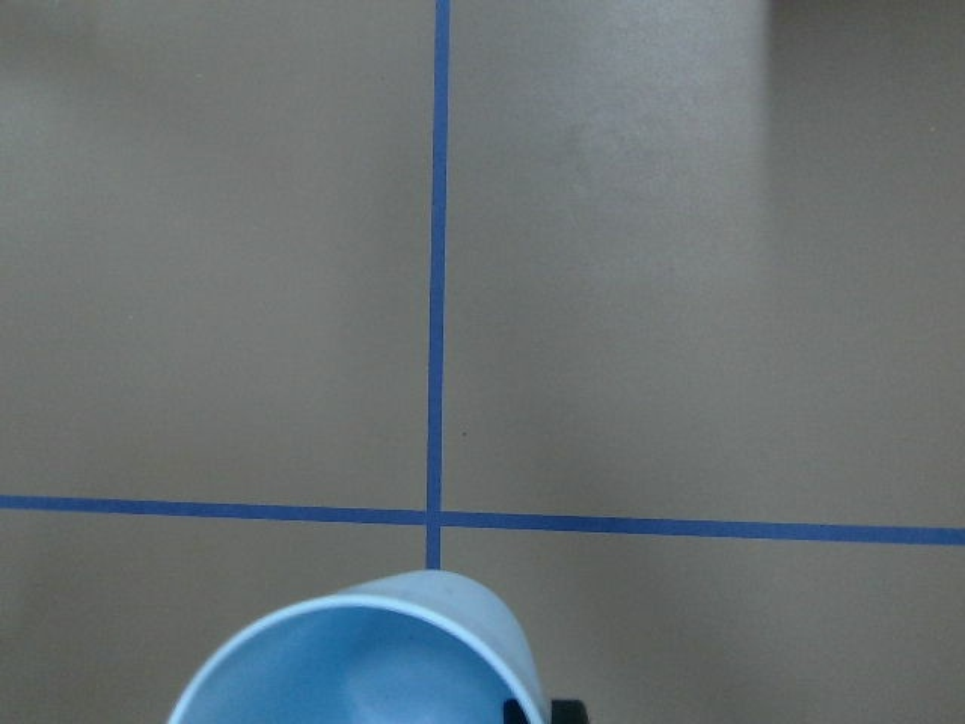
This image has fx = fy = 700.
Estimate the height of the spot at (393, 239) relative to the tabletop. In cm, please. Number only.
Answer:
0.0
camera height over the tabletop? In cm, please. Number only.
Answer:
46.1
